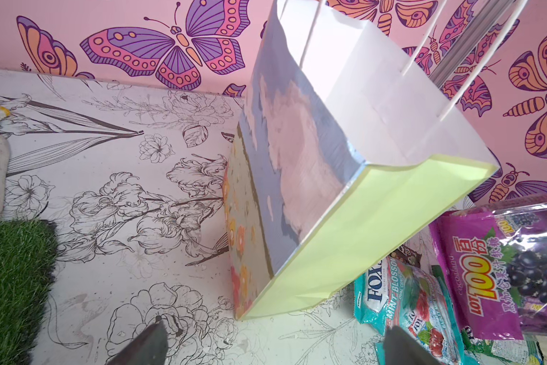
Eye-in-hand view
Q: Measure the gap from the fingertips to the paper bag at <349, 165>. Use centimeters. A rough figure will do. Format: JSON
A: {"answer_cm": 8}
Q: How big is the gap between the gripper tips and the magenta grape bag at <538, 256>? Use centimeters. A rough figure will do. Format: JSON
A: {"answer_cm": 31}
